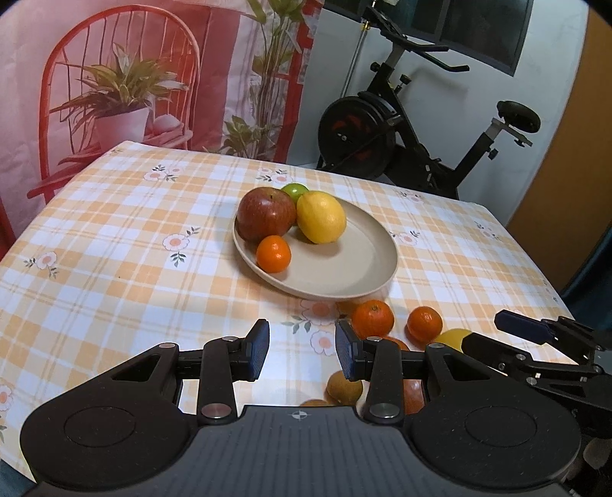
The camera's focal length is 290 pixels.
range delta the black exercise bike at (x=402, y=138) minus the worktop at (x=114, y=244): 93.2 cm.
viewer distance to the plate at (x=378, y=263): 33.8 cm.
more distant: the spot at (x=466, y=168) or the spot at (x=157, y=93): The spot at (x=466, y=168).
the spot at (x=397, y=117) camera distance: 116.5 cm.
the spot at (x=407, y=88) distance from viewpoint: 130.8 cm.
est. distance the spot at (x=419, y=34) to the plate at (x=378, y=263): 170.7 cm.
dist the black exercise bike at (x=402, y=138) to the spot at (x=407, y=88): 40.5 cm.
camera depth of the spot at (x=474, y=173): 124.6 cm.
